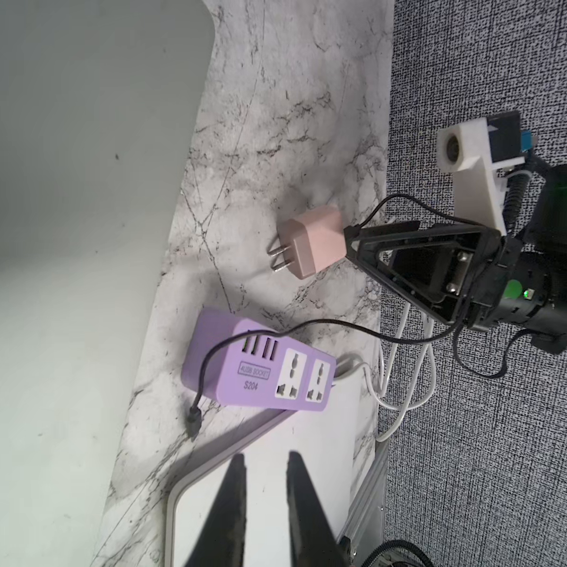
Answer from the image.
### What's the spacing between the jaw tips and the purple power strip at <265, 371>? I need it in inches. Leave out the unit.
4.3

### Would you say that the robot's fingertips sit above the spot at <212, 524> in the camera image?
yes

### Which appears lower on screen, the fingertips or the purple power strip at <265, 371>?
the fingertips

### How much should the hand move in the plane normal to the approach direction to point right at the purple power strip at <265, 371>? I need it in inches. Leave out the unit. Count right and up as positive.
[0.1, -1.9]

